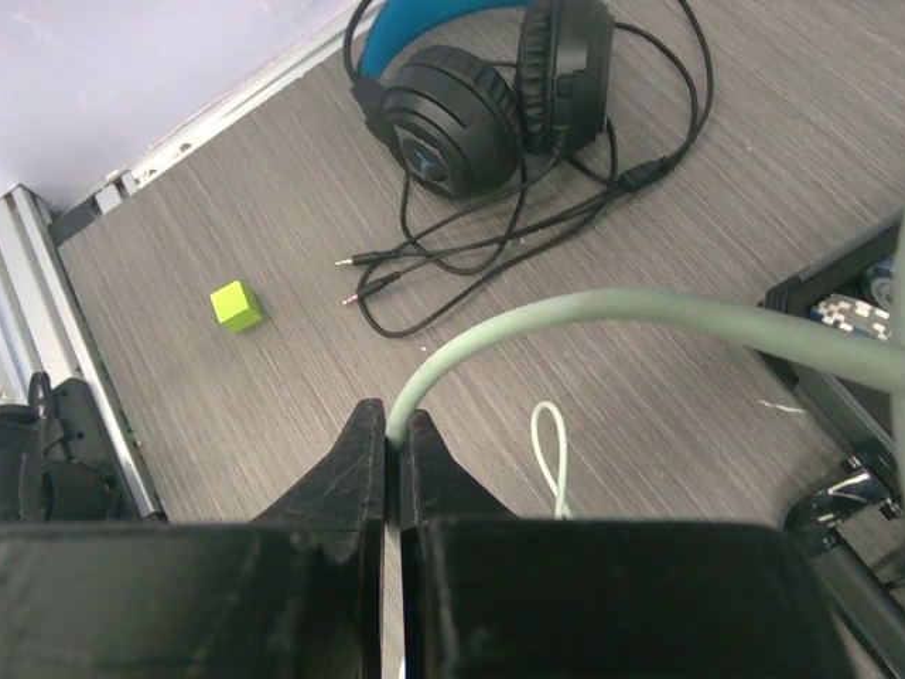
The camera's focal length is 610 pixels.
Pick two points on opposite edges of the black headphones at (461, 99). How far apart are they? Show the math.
Physical span ≈ 16.7 cm
Endpoints: (355, 99), (605, 99)
Apparent span = 605 - 355 = 250 px
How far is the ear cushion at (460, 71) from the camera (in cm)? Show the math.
Physical span ≈ 7.0 cm
Endpoints: (427, 47), (518, 114)
Apparent span = √((518 - 427)² + (114 - 47)²) = 113 px
Distance from the camera = focal length · physical span / apparent span = 610 · 7.0 / 113 = 37.8 cm
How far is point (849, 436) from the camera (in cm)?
32.2
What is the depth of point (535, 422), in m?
0.389
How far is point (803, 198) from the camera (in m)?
0.390
